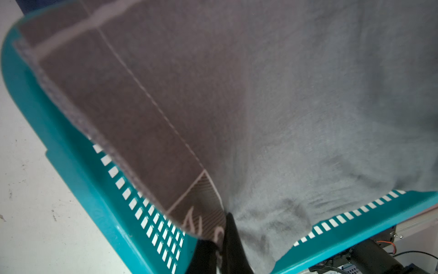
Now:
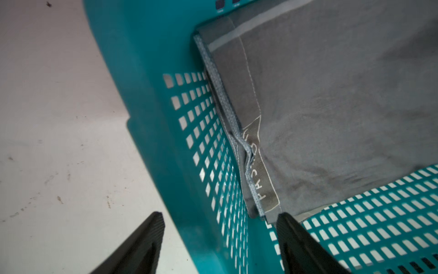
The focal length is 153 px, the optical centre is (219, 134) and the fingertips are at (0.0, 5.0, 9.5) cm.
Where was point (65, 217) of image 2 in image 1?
[8, 234]
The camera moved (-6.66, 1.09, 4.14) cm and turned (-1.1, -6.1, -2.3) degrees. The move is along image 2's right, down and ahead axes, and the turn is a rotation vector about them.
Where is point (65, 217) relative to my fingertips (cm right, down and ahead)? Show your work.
Match in image 1: (8, 234)
Lens distortion: small
Corrected for the turn = (8, 234) rotated by (1.1, 6.1, 2.3) degrees = (48, 211)
Parallax in x = 48 - 65 = -17 px
Pixels from centre = 48 - 219 = -171 px
Depth = (focal length * move right - pixels from centre * move ahead) / parallax = (153 * (-6.66) - (-171) * 4.14) / (-17) = (-1018.98 - (-707.94)) / (-17) = -311.04 / (-17) = 18.3 cm
Right of the camera: about -18.5 cm
Down from the camera: about 9.2 cm
From the fingertips = (right, down, depth) - fingertips = (-18.5, 9.2, 18.3) - (0.0, 5.0, 9.5) = (-18.5, 4.2, 8.8) cm
Between the fingers? no
